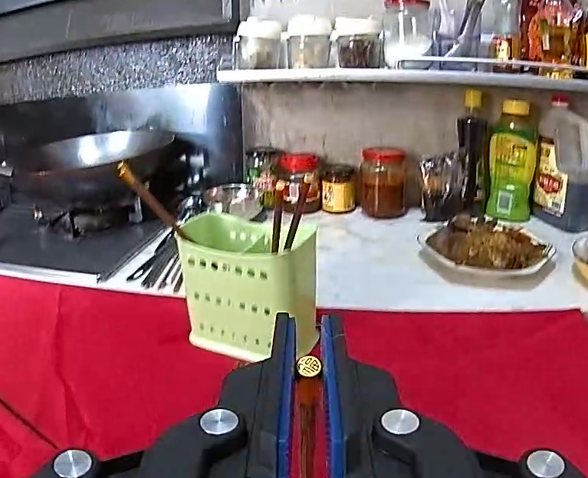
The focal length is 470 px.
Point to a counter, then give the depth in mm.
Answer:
[392, 271], 707 mm

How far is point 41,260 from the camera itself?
73.7 cm

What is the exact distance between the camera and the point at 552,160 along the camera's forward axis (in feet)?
2.64

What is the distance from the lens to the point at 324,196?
954mm

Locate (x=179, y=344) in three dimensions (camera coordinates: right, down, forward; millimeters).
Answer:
(-133, 124, 534)

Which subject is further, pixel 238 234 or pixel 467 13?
pixel 467 13

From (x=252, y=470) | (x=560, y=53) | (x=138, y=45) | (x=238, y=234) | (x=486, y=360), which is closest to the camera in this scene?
(x=252, y=470)

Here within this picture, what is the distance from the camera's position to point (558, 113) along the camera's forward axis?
0.80 meters

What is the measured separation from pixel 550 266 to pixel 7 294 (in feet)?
2.81

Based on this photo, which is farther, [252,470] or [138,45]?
[138,45]

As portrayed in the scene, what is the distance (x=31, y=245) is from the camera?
795mm

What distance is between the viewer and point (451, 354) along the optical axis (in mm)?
492

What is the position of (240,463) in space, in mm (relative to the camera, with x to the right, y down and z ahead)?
(-9, 38, 74)

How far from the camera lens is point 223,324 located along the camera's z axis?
50.6cm

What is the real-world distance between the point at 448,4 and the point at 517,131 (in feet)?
0.91

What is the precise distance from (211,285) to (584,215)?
728 millimetres

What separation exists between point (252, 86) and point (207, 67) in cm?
10.8

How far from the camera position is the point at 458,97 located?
875mm
